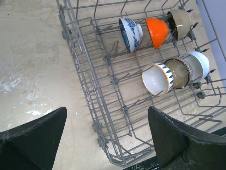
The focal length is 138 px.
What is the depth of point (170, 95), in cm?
57.2
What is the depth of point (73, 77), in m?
0.475
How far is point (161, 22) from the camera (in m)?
0.455
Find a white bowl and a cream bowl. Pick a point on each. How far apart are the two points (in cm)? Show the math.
White bowl: pixel (199, 64), depth ≈ 46.5 cm
Cream bowl: pixel (180, 22), depth ≈ 48.1 cm
Offset in the image plane ≈ 16.1 cm
Depth offset = 48.1 − 46.5 = 1.6 cm
Distance = √(offset in the image plane² + depth offset²) = √(16.1² + 1.6²) = 16.2 cm
